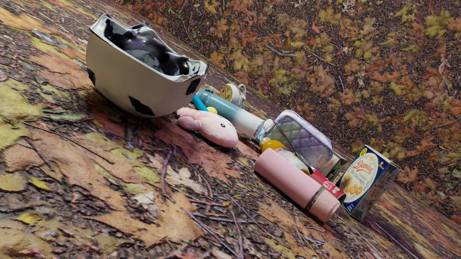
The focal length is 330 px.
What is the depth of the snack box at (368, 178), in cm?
96.7
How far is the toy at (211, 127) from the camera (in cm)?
79.8
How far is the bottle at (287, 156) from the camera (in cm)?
87.4
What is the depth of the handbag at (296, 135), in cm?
97.3
